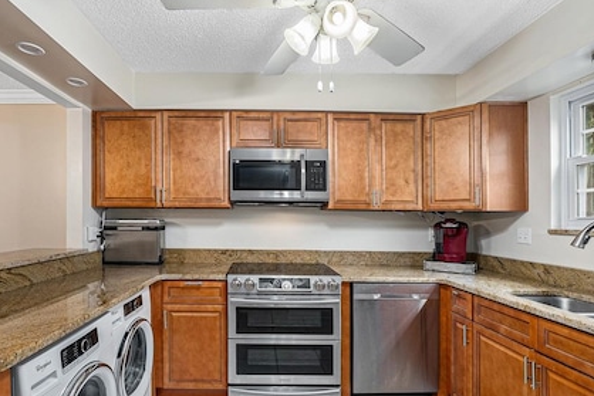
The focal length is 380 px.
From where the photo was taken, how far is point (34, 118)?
329 centimetres

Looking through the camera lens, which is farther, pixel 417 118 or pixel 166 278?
pixel 417 118

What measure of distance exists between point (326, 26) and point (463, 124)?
185 centimetres

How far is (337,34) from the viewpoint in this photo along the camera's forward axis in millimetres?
1588

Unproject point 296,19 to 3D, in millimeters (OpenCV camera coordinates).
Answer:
(-22, -1035, 2314)

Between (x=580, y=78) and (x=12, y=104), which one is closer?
(x=580, y=78)

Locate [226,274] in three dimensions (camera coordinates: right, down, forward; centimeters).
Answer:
(-51, 55, 265)

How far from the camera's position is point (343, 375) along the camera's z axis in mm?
2619

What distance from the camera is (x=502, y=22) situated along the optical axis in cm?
245

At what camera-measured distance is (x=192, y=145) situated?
9.91 ft

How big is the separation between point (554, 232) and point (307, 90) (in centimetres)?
200

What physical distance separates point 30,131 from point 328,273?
2941 mm

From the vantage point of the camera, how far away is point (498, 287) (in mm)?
2407

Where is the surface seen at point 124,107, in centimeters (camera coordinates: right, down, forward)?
(-138, -72, 295)

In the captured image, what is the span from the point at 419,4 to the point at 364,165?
3.98 feet

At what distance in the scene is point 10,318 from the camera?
137cm

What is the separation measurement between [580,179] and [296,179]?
1818 millimetres

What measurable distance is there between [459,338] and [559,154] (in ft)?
4.52

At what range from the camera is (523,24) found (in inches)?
97.5

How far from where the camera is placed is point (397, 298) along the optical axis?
2.67m
